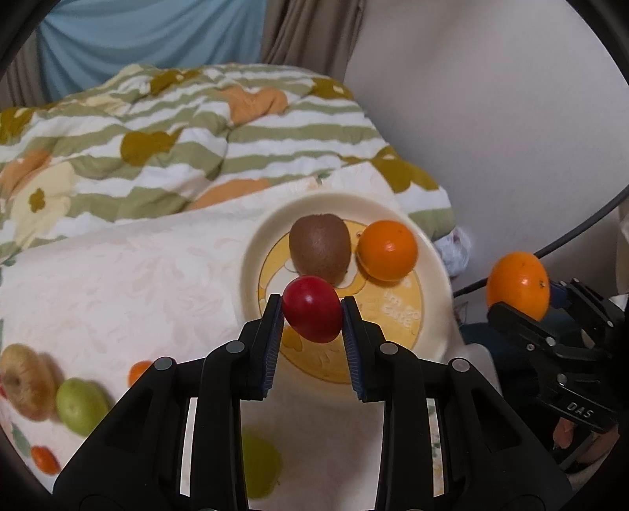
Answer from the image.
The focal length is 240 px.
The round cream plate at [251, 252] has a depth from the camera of 193 millimeters.
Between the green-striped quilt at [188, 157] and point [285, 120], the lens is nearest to the green-striped quilt at [188, 157].
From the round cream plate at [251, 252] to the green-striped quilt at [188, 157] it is 355 millimeters.
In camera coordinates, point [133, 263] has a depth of 184 millimeters.
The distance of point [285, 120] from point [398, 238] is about 611 millimeters.
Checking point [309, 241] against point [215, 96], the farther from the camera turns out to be point [215, 96].
